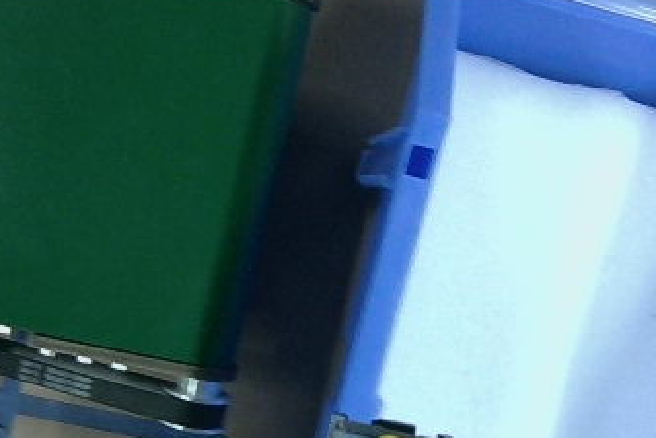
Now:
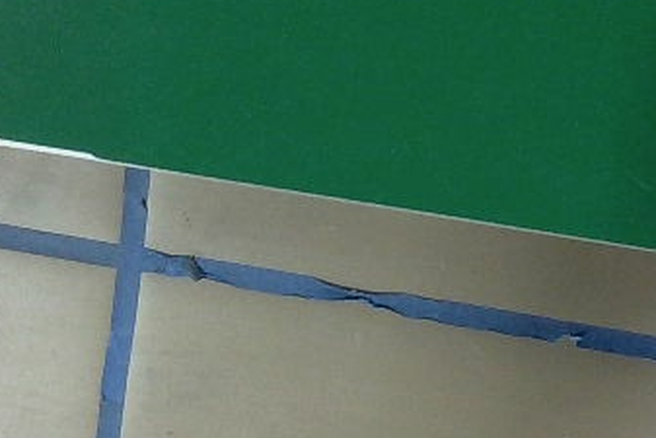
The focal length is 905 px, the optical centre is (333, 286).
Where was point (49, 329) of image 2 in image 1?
out of view
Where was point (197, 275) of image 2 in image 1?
out of view
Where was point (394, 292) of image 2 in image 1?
out of view
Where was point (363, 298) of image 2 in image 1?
out of view
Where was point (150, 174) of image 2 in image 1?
out of view
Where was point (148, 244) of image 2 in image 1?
out of view
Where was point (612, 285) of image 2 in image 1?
out of view
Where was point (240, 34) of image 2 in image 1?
out of view
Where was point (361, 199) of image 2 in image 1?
out of view
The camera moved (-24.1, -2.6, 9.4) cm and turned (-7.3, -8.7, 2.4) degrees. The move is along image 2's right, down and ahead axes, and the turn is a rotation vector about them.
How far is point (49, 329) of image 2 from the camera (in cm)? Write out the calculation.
Same point in image 1: out of view, so can't triangulate
Depth by eye ≈ 37.4 cm
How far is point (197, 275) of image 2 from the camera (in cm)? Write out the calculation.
Same point in image 1: out of view, so can't triangulate
Depth by eye ≈ 36.4 cm
